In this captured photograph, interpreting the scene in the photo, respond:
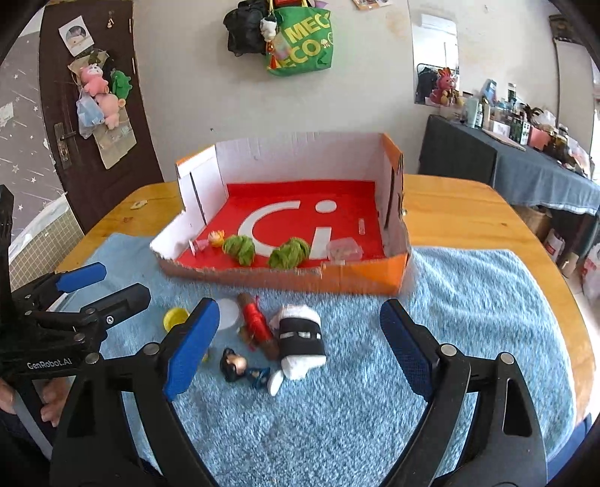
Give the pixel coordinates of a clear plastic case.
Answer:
[344, 250]

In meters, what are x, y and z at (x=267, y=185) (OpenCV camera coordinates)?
(-0.050, -0.091, 0.377)

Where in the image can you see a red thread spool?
(257, 324)

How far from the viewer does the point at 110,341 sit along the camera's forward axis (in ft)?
0.590

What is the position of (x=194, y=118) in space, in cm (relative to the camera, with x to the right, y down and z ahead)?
(-64.7, -76.0, 120.2)

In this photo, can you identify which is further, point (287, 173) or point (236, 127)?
point (236, 127)

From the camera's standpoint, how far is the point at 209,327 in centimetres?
9.4

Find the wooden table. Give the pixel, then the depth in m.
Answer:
[468,213], 0.308 m

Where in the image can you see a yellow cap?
[176,318]

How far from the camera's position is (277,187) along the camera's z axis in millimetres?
375

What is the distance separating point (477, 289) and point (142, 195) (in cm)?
71.7

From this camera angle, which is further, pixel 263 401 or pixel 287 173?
pixel 287 173

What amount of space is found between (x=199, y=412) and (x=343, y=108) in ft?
4.303

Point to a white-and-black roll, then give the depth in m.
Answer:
(302, 339), 0.161 m

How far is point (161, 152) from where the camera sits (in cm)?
137.1

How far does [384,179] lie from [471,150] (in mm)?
703

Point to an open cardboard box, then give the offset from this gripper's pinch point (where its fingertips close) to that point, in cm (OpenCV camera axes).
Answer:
[359, 279], offset (5.1, -0.3, 5.8)

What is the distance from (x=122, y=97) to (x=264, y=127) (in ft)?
2.995

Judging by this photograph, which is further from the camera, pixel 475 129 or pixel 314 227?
pixel 475 129

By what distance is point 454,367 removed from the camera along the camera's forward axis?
0.055 meters

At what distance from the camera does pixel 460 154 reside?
740 mm

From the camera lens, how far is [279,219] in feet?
1.073

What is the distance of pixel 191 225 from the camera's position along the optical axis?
1.004 feet
